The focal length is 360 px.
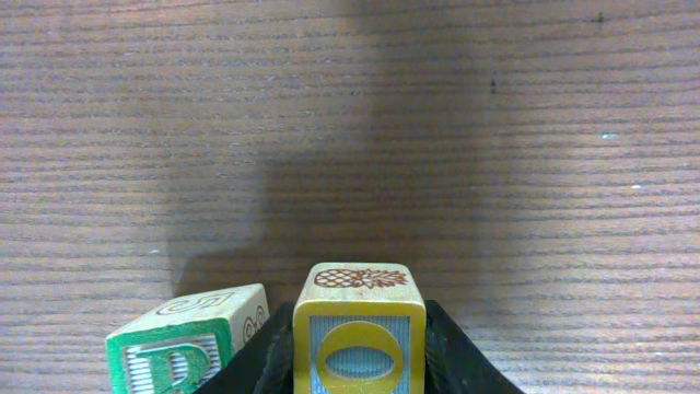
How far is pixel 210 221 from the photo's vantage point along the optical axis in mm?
111

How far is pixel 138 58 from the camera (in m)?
0.111

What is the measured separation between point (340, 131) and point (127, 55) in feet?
0.235

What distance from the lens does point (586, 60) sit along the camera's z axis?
0.353 feet

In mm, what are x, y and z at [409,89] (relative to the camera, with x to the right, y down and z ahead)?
(18, -33, 109)

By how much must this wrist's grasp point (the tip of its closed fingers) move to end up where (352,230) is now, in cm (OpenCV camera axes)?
(0.1, -2.4, 1.5)

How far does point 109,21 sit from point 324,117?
75 millimetres

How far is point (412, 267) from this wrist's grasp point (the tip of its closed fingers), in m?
0.027

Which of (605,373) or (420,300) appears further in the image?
(605,373)

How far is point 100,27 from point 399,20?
94 mm

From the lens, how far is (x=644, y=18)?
10.7cm

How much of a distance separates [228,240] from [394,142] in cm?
6.0

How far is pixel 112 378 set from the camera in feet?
0.266

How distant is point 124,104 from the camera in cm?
11.1

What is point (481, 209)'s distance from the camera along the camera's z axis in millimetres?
109

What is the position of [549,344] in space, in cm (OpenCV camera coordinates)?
(6.1, 4.6, 10.9)

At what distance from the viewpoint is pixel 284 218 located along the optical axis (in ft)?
0.363

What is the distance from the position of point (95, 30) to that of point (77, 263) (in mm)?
74

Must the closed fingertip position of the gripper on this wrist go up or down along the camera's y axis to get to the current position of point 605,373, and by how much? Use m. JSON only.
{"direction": "down", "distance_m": 0.021}

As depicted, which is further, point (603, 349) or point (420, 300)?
point (603, 349)

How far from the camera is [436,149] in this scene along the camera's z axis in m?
0.109

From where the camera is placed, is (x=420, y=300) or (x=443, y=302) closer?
(x=420, y=300)

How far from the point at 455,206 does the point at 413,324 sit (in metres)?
0.044

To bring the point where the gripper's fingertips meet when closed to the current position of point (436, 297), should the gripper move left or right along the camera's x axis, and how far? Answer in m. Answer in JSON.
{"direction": "right", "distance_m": 0.027}

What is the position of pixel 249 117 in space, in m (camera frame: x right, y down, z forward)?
(-0.032, -0.025, 0.110)
